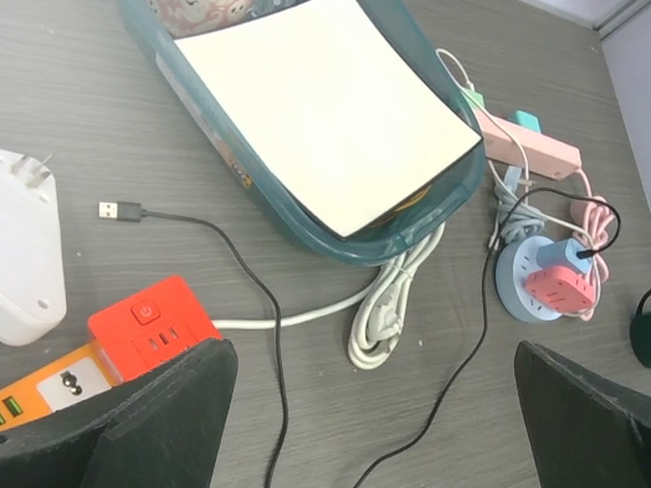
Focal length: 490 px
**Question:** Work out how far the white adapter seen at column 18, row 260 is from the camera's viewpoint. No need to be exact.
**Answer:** Approximately 28 cm.

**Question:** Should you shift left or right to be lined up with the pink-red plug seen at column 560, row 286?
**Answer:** Hmm, right.

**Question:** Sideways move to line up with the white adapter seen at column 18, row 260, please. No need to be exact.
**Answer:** Probably 21 cm to the left.

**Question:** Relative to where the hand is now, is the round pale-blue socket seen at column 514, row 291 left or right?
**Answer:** Right, as far as I can tell.

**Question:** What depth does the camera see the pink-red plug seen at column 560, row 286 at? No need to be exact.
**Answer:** The pink-red plug seen at column 560, row 286 sits about 51 cm away.

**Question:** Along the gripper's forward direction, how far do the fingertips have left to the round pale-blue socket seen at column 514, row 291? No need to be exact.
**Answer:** I'd say 27 cm.

